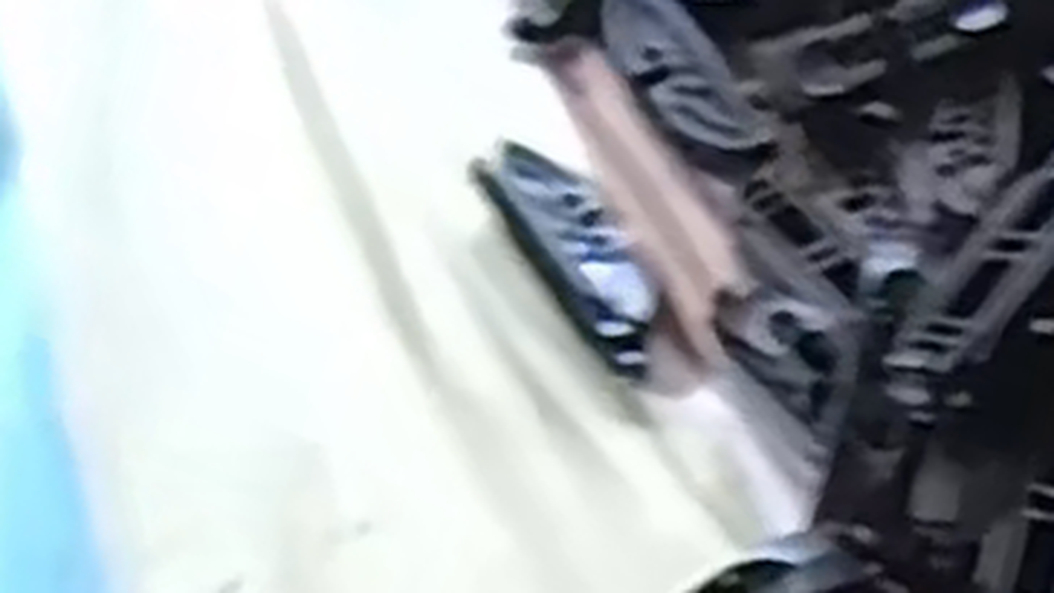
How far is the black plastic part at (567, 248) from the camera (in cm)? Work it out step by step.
Opposite edges: (491, 152), (648, 378)
Physical size: about 6.3 cm
Size in pixels = sqrt((648 - 491)^2 + (378 - 152)^2) = 275 px
Focal length: about 2070 px
Distance from the camera = focal length * physical size / size in pixels = 2070 * 6.3 / 275 = 47.4 cm
